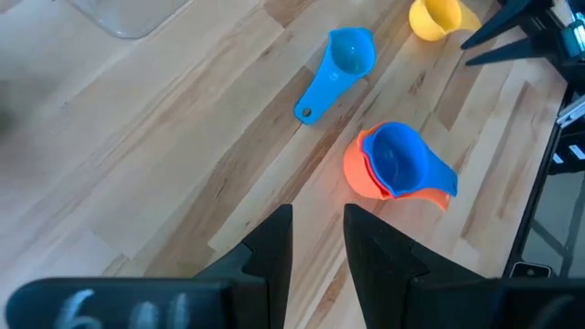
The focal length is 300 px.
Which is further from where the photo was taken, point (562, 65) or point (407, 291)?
point (562, 65)

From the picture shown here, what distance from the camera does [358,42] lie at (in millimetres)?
365

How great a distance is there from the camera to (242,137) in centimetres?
31.7

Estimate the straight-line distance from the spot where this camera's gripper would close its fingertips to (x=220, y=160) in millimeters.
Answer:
214

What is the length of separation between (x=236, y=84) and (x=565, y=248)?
6.237 ft

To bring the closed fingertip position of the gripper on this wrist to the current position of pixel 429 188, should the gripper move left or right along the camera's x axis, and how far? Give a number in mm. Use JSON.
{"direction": "right", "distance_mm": 137}

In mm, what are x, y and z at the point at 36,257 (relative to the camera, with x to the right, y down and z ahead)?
(-208, 72, 236)

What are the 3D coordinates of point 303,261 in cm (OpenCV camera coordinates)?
(0.9, 10.1, 31.7)

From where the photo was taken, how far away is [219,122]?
1.018ft

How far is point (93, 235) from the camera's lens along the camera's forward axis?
253 millimetres

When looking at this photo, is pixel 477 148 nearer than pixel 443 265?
No

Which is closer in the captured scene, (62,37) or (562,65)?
(62,37)

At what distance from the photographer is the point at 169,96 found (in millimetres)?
296

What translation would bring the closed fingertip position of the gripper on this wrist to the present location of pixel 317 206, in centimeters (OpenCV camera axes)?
(1.6, 2.5, 22.5)

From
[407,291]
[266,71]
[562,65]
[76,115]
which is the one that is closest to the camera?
[407,291]

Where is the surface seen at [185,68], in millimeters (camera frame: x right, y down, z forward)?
(-114, -102, 307)

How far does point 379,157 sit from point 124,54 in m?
0.29

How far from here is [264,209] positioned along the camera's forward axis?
0.31 meters

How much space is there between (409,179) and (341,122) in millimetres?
105

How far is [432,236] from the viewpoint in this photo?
38.7 cm

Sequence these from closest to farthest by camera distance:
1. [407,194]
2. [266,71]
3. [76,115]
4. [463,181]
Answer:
[76,115], [407,194], [266,71], [463,181]

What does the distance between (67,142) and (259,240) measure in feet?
0.88

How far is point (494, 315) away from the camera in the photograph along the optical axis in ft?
0.13

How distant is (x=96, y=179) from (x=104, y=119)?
5.6 cm

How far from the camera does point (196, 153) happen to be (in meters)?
0.30

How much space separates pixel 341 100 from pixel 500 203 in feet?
0.98

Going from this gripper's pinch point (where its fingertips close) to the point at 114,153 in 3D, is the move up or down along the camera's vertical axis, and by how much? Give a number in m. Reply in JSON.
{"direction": "up", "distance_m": 0.031}
